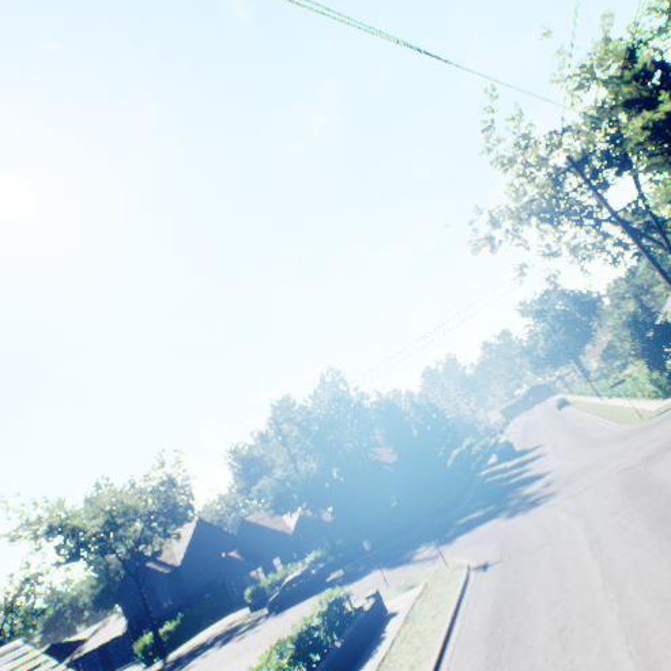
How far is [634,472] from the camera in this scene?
15772mm

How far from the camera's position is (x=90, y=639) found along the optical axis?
58.3 meters

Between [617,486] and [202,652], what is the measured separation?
30363 millimetres

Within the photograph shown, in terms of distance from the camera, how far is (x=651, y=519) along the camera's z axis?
11.3m

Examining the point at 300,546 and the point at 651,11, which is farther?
the point at 300,546

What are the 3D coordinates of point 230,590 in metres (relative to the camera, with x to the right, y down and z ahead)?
(-10.99, 27.47, 47.43)

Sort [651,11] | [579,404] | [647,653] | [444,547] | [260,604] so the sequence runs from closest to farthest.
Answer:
1. [647,653]
2. [444,547]
3. [651,11]
4. [260,604]
5. [579,404]

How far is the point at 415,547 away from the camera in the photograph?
82.7 feet

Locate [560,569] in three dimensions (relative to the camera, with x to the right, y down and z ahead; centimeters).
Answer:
(627, 650, 1148)

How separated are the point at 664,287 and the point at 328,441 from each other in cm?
6955

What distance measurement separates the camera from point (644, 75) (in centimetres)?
1317

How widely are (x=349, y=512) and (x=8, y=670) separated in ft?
91.9

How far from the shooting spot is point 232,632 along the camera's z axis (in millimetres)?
32537

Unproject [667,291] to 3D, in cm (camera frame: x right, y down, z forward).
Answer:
(5724, -741, 7044)

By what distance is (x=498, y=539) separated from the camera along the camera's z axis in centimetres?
1734

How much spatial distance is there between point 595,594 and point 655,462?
29.9ft

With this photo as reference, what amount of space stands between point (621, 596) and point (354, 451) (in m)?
27.2

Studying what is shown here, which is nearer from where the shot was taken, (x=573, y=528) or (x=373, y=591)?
(x=573, y=528)

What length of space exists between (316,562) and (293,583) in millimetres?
4718

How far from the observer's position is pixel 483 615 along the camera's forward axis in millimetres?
11444

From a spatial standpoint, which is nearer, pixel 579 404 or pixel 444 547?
pixel 444 547

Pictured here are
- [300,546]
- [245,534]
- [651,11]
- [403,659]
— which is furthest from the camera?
[245,534]

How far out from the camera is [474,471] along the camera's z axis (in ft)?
140
